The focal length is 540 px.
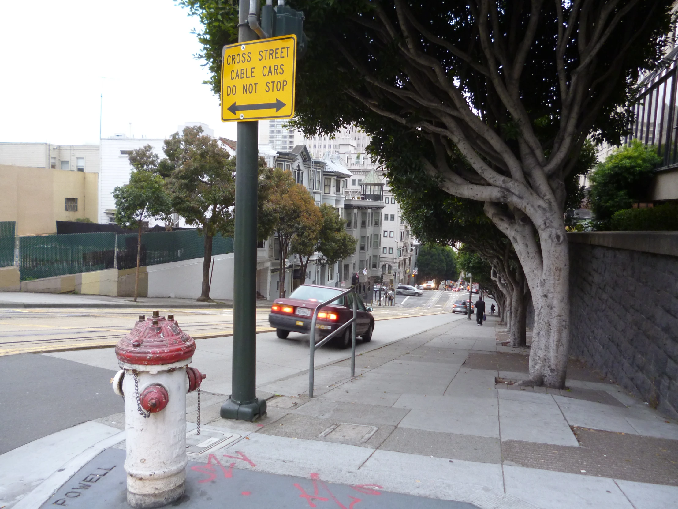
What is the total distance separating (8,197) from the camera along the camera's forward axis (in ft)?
109

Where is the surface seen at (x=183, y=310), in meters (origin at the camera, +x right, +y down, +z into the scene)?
(-6.85, 2.45, 23.84)

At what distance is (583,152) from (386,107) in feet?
31.4

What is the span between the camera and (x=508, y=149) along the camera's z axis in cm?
856

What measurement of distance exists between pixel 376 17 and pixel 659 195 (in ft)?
37.8

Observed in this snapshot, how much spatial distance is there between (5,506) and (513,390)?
6.21 m

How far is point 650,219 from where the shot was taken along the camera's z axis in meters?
10.5

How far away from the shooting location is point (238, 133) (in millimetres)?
5695

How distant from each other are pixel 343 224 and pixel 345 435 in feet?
127

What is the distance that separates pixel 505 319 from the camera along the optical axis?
40438 mm

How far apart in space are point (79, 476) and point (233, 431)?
146 cm

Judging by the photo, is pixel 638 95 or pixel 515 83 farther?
pixel 638 95

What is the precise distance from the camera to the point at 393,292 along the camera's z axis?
65188 millimetres

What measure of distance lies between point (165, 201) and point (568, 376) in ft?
64.4

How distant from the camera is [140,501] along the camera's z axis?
3717 mm

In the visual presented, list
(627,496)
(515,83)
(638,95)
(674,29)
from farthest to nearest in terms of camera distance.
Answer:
1. (638,95)
2. (674,29)
3. (515,83)
4. (627,496)

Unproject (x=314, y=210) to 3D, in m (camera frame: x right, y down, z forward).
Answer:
(-1.61, -2.88, 35.81)

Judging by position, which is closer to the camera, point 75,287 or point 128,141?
point 75,287

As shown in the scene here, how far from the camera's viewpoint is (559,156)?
8.42m

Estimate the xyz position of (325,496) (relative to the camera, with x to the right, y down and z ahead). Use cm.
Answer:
(-10, 176, 395)

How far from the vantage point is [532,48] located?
10.9 meters

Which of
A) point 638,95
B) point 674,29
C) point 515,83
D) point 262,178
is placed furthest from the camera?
point 262,178

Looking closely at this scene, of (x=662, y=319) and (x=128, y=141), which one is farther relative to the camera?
(x=128, y=141)
